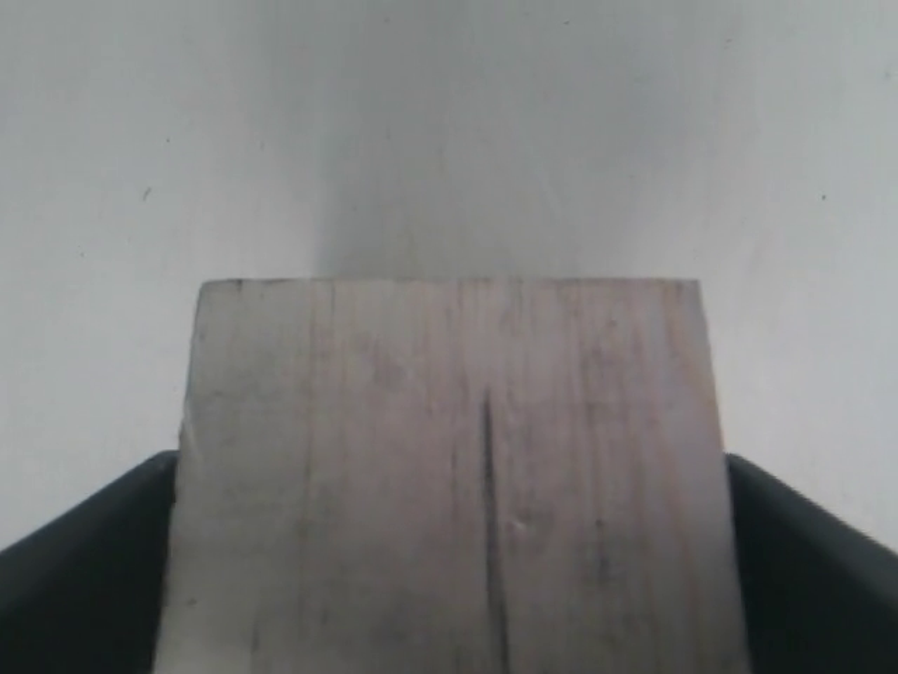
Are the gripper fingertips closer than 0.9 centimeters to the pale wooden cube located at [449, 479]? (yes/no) no
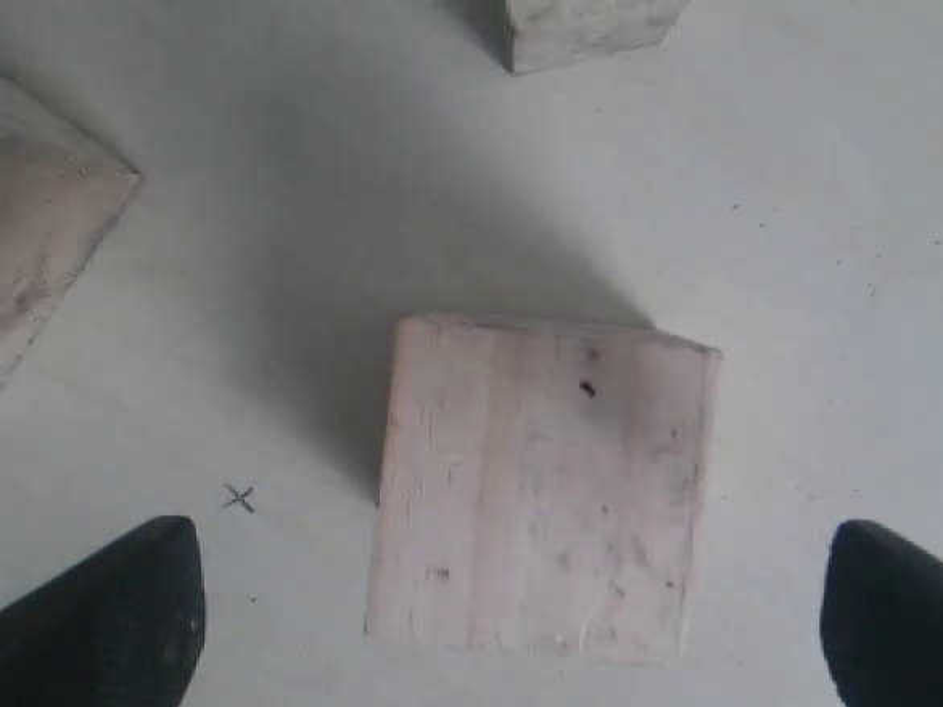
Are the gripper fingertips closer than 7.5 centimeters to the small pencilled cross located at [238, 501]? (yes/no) no
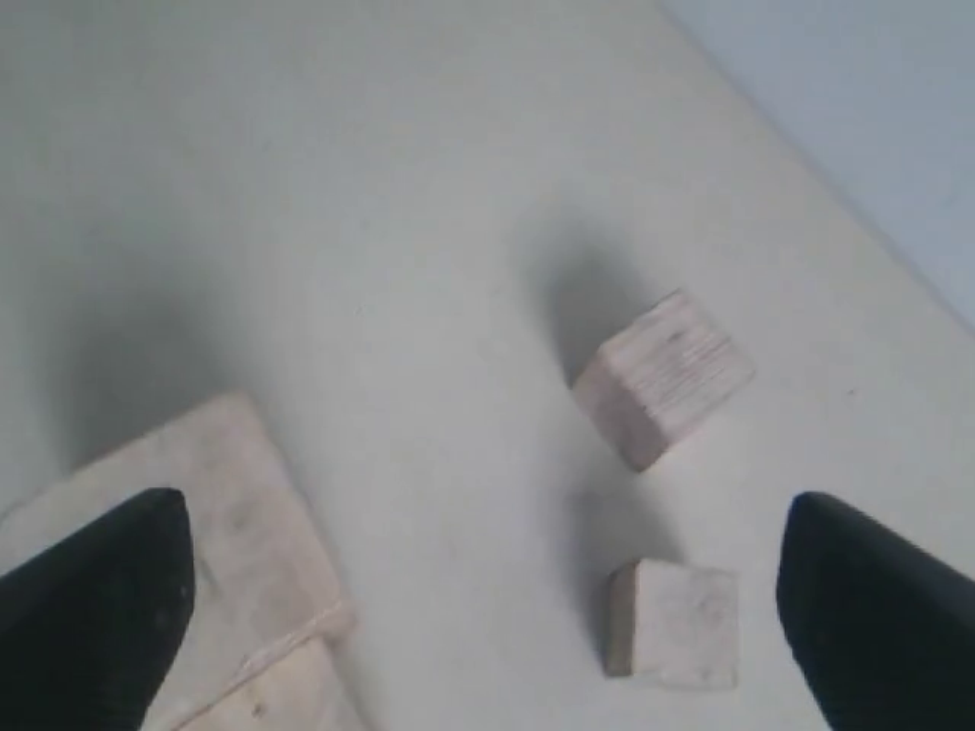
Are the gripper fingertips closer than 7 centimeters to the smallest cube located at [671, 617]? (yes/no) no
